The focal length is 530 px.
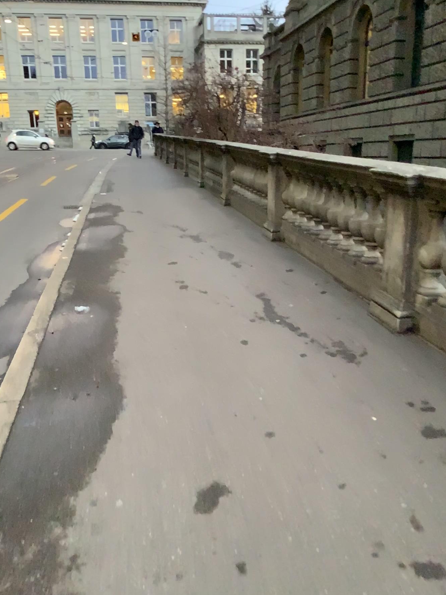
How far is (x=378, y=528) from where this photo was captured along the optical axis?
76.8 inches

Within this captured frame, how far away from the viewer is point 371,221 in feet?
13.7

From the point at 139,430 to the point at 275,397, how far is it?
75cm

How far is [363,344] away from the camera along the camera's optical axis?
11.4ft

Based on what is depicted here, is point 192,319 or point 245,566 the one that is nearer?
point 245,566

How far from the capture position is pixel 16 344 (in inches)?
152

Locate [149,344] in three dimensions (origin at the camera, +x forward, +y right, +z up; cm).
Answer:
(362, -50, -32)

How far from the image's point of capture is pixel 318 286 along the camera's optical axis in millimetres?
4693

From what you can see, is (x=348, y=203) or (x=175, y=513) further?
(x=348, y=203)

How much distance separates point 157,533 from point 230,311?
2323mm

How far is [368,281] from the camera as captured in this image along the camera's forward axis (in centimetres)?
407

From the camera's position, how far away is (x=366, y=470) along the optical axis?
227cm

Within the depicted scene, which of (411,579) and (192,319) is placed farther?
(192,319)

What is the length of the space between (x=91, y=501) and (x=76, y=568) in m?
0.35

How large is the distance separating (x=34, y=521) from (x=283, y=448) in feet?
3.61

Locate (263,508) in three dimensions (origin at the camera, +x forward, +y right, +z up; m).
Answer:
(2.08, 0.16, -0.83)

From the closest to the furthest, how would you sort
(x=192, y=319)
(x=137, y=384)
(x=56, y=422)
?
(x=56, y=422), (x=137, y=384), (x=192, y=319)

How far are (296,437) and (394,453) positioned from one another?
45cm

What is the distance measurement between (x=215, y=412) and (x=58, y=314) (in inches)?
79.3

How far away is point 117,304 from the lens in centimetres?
440

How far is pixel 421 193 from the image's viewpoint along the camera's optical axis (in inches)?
136

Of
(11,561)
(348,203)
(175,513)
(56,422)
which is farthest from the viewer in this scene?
(348,203)

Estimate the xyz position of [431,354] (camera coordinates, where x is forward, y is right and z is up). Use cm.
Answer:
(329, 129, -35)
